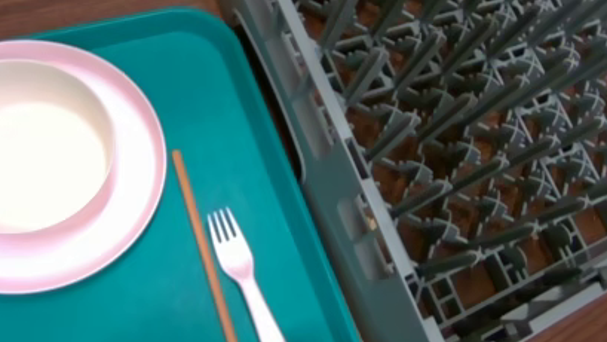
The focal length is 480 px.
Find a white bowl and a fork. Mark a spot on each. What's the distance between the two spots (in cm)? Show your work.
White bowl: at (12, 133), depth ≈ 34.9 cm
Fork: at (233, 253), depth ≈ 36.8 cm
Gap across the image ≈ 18.2 cm
Depth gap = 36.8 − 34.9 = 1.9 cm
Distance = √(gap across the image² + depth gap²) = √(18.2² + 1.9²) = 18.3 cm
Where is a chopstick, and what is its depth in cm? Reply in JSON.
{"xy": [177, 155], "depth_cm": 37.7}
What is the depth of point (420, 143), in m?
0.42
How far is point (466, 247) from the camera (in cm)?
41.5
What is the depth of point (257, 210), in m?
0.39
